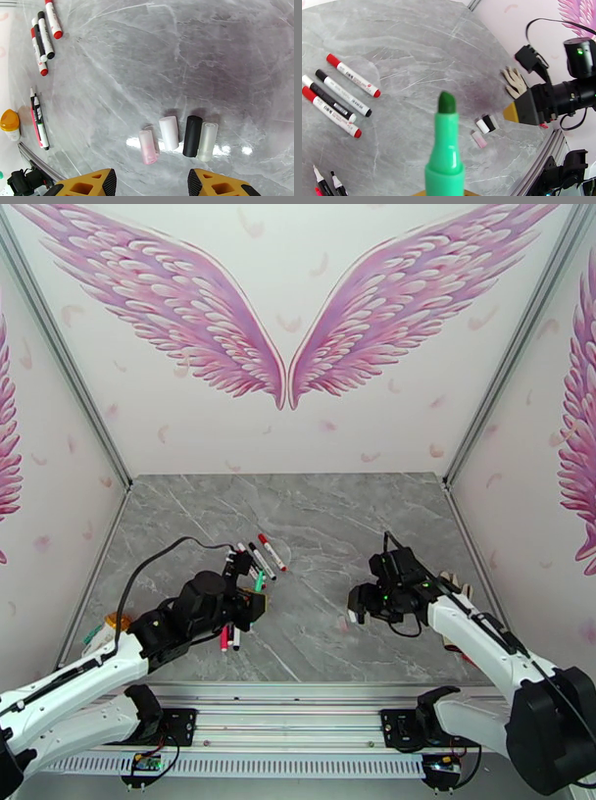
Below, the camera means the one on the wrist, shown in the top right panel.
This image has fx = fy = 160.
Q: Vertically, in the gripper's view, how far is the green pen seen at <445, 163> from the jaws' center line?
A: 4.8 cm up.
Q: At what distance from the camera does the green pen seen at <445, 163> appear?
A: 5.0 cm.
